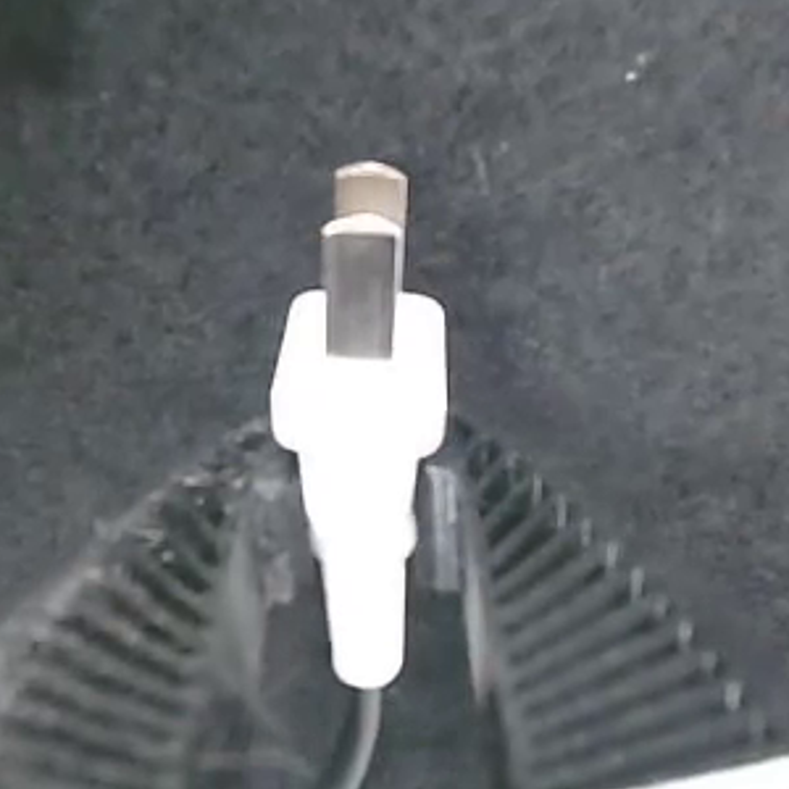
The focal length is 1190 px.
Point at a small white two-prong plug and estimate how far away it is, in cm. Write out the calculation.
Location: (358, 380)
Edge pixels: (358, 164), (358, 687)
Span in pixels = 687 − 164 = 523 px
Physical span ≈ 5.2 cm
Depth = focal length × physical span / span in pixels = 1190 × 5.2 / 523 = 11.8 cm
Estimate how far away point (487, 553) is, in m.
0.103
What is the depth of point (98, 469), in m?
0.122
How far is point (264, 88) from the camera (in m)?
0.113
